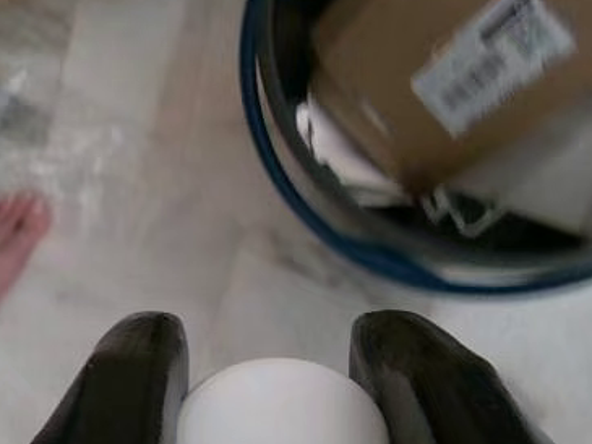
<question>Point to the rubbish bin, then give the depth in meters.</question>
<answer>(346, 204), 0.399m</answer>
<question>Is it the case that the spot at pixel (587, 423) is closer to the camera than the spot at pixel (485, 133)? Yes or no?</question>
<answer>no</answer>
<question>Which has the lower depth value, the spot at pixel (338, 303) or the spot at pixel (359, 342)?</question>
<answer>the spot at pixel (359, 342)</answer>
